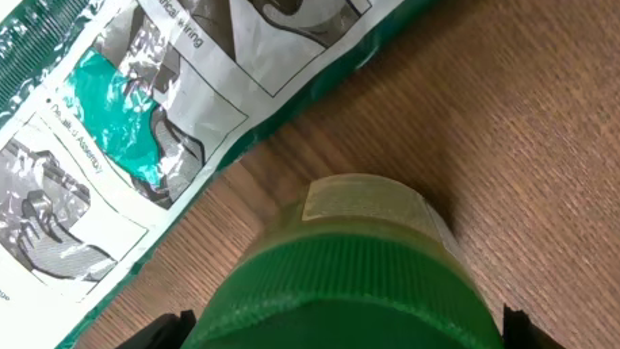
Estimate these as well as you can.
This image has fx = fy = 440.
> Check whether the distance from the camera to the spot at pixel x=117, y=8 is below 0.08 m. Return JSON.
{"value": false}
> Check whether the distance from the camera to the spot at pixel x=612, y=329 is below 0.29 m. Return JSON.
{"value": true}
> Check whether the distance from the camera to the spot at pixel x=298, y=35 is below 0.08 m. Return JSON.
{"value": false}
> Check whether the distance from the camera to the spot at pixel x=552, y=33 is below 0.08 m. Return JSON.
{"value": false}
